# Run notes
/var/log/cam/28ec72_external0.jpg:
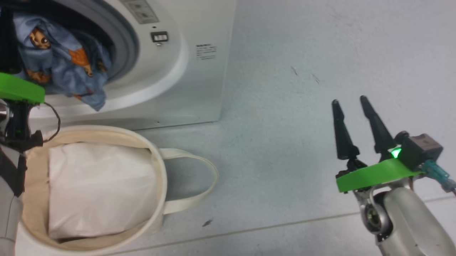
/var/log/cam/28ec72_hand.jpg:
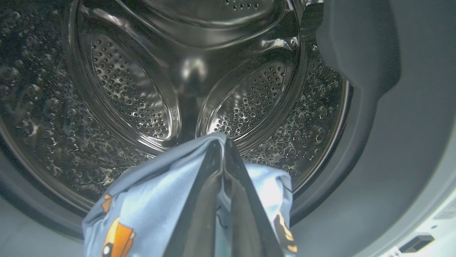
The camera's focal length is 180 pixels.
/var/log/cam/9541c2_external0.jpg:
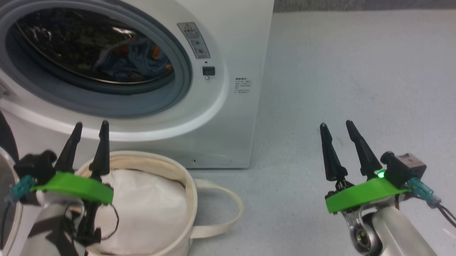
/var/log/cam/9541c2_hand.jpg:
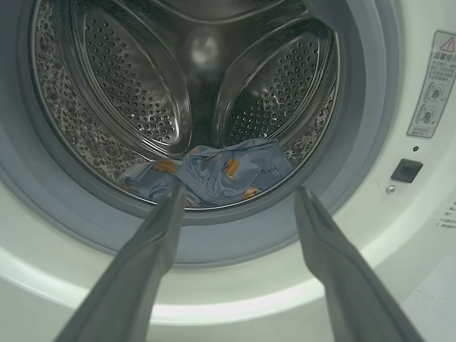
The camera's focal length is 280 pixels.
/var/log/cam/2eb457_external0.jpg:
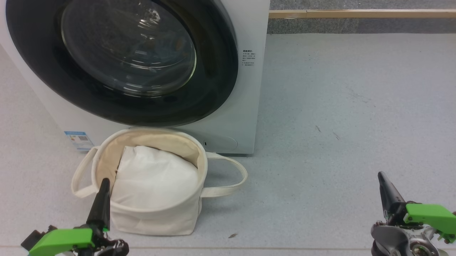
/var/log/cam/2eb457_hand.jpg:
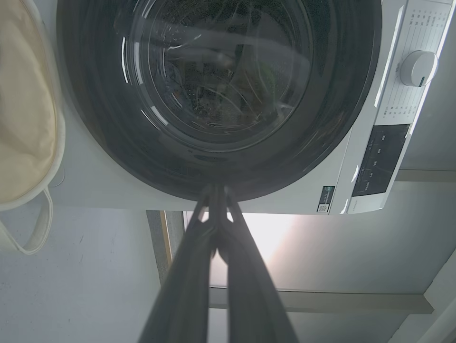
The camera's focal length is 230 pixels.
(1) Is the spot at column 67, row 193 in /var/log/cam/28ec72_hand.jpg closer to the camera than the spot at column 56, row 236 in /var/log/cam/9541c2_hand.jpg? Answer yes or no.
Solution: Yes
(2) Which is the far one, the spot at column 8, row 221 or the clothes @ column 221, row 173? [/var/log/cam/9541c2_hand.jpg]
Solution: The clothes @ column 221, row 173
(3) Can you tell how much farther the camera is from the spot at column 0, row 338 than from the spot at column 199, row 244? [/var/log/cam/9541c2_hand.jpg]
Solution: 50 millimetres
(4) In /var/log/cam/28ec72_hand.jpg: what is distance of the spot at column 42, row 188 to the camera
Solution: 192 millimetres
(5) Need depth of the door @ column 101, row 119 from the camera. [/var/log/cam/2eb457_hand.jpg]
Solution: 409 millimetres
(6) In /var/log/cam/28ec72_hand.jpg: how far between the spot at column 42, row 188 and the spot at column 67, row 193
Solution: 34 millimetres
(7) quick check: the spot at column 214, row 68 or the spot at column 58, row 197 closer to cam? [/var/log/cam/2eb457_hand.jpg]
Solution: The spot at column 214, row 68
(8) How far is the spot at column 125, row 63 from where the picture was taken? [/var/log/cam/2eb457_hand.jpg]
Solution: 394 millimetres
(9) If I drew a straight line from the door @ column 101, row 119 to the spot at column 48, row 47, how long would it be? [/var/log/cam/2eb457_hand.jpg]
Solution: 142 millimetres
